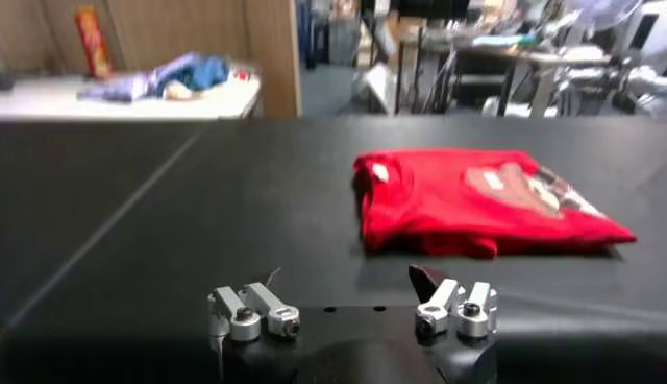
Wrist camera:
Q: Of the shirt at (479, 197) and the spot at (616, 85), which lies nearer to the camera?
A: the shirt at (479, 197)
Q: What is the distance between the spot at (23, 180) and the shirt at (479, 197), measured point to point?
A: roughly 619 mm
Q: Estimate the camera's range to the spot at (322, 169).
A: roughly 522 mm
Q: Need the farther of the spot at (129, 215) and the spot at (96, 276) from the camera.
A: the spot at (129, 215)
